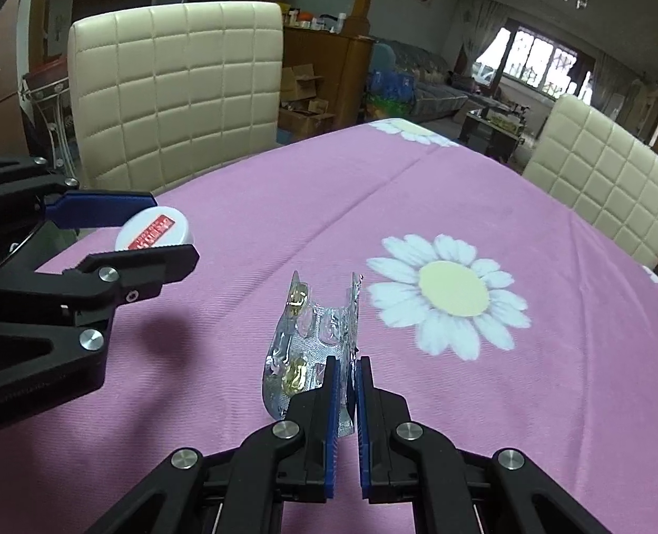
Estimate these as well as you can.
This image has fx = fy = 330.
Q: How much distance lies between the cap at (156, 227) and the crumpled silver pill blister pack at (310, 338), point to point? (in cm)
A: 8.8 centimetres.
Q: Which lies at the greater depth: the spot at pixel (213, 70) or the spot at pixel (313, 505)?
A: The spot at pixel (213, 70).
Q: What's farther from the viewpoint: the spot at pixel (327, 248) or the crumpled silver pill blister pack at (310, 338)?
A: The spot at pixel (327, 248).
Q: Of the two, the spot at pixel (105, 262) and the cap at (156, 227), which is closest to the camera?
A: The spot at pixel (105, 262).
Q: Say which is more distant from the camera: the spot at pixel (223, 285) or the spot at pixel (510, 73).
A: The spot at pixel (510, 73).
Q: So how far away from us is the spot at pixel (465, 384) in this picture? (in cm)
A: 17.4 centimetres.
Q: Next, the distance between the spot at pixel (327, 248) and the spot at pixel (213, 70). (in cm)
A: 42.8 centimetres.
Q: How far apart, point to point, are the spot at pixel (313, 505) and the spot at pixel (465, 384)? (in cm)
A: 11.4 centimetres.
